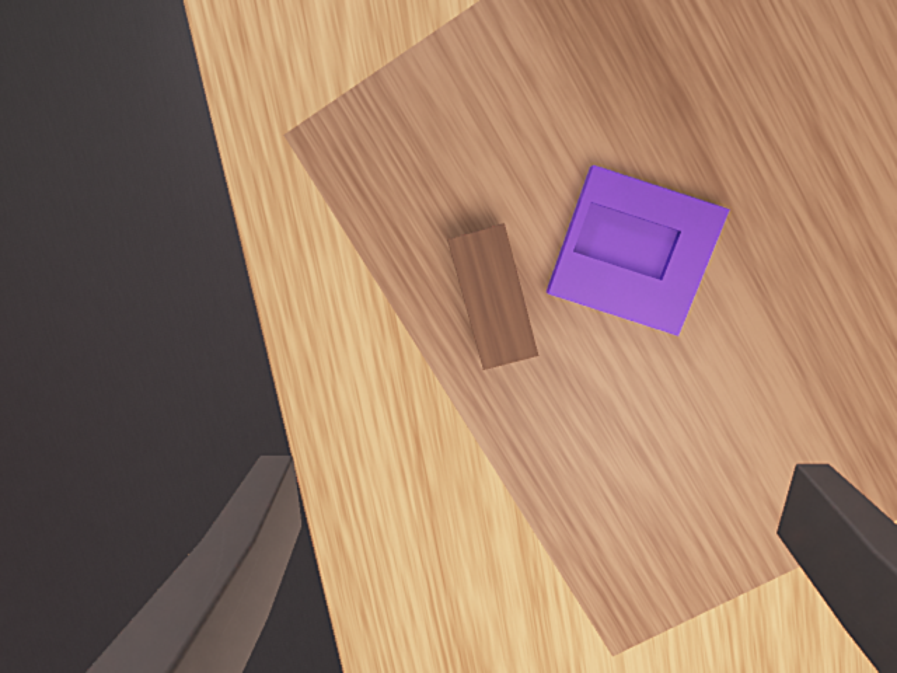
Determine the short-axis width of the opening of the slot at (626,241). 3.4 centimeters
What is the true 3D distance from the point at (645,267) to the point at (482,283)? 11.1 centimeters
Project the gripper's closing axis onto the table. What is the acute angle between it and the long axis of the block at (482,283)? 74°
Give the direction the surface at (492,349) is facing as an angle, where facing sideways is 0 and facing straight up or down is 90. 90°
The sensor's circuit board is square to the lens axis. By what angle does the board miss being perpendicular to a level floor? 79°
